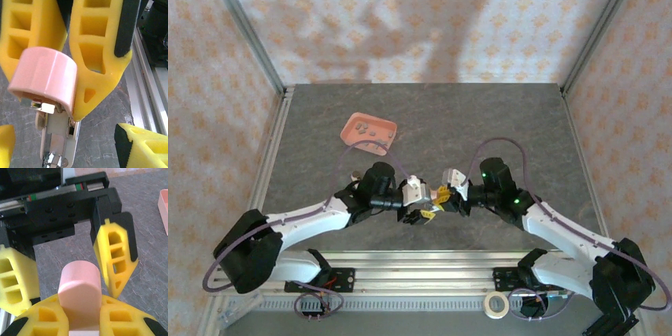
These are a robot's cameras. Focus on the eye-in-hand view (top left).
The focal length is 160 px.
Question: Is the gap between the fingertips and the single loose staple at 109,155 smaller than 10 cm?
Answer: no

